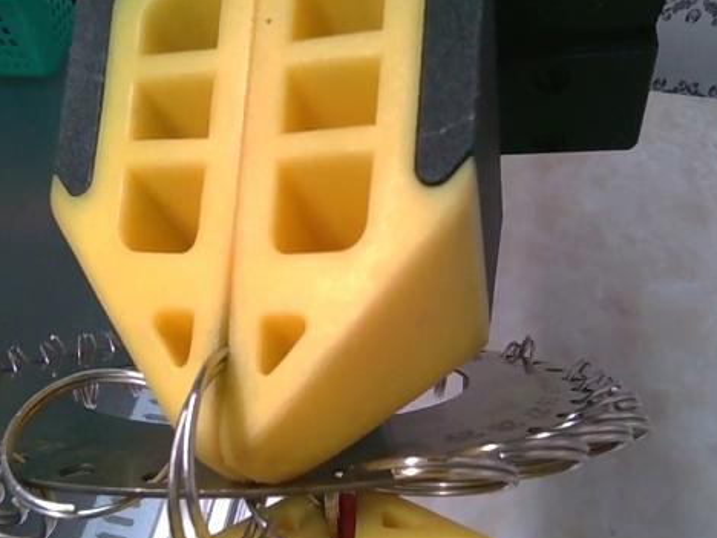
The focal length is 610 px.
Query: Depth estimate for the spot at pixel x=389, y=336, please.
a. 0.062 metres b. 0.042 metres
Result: a.
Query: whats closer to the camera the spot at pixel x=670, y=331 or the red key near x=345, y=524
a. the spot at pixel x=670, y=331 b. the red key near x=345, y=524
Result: b.
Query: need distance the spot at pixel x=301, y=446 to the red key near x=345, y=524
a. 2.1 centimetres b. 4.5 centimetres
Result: a.
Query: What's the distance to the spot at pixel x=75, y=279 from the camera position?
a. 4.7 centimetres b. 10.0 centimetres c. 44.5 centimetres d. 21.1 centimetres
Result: c.
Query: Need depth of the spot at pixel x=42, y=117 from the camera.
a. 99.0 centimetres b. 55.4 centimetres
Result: b.
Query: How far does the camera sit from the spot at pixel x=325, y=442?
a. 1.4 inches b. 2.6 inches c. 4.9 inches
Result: b.
